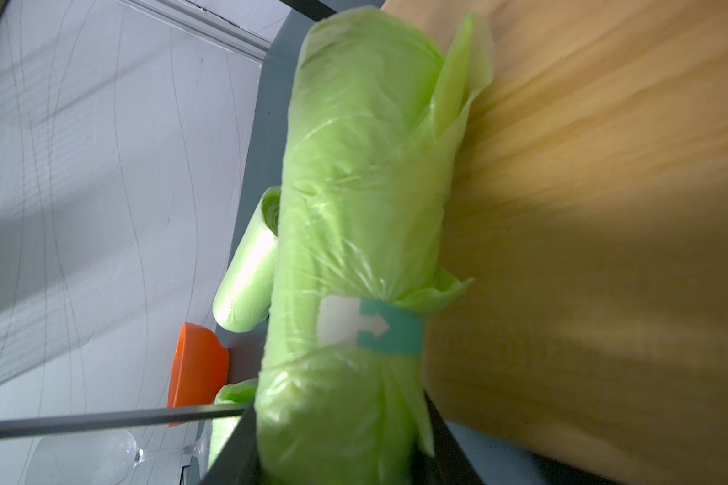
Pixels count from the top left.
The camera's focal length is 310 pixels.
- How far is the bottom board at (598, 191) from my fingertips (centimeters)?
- 8.6 cm
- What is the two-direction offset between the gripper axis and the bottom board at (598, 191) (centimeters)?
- 5.9 cm to the right / 6.1 cm up
